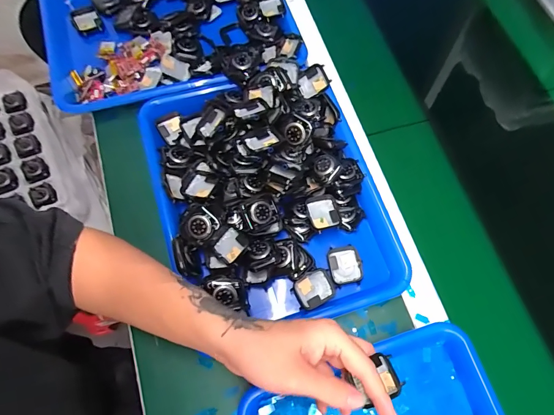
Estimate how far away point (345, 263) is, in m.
0.40
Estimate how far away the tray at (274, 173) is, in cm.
42.2
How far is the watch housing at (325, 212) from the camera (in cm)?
41.3
